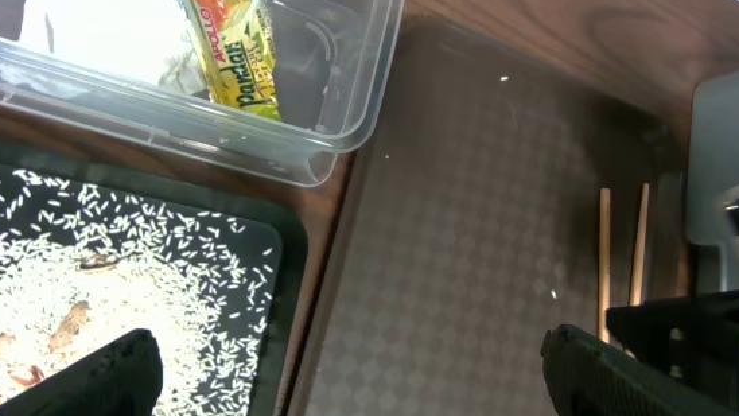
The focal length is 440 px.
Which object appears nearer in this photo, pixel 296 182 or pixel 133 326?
pixel 133 326

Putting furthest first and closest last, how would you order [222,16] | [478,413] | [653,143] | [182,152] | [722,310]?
[653,143] → [478,413] → [182,152] → [222,16] → [722,310]

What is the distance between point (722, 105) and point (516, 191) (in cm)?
23.3

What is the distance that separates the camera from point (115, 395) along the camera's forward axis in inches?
3.04

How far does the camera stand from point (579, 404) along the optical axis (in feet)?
0.284

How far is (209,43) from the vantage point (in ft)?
0.864

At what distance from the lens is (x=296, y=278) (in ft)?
0.964

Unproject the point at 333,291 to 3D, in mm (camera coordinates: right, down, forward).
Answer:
(-25, 57, 303)

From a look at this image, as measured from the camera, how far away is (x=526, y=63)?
1.227 feet

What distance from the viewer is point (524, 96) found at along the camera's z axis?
1.227ft

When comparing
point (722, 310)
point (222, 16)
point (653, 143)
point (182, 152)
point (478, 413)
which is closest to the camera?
point (722, 310)

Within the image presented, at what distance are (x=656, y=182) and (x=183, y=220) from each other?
15.95 inches

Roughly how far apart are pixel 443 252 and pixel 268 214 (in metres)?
0.134

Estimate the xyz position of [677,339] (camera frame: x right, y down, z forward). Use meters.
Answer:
(0.169, 0.072, 0.248)

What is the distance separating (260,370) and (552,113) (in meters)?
0.311

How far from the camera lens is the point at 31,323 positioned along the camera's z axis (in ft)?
0.799

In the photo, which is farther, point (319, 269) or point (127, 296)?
point (319, 269)

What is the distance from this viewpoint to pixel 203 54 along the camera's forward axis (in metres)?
0.265

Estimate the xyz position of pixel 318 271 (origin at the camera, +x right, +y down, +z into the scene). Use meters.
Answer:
(-0.036, 0.043, 0.303)

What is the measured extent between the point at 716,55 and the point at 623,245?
9.70 inches

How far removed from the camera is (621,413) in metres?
0.074

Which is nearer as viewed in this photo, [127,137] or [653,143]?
[127,137]

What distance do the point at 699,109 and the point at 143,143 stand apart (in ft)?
1.632
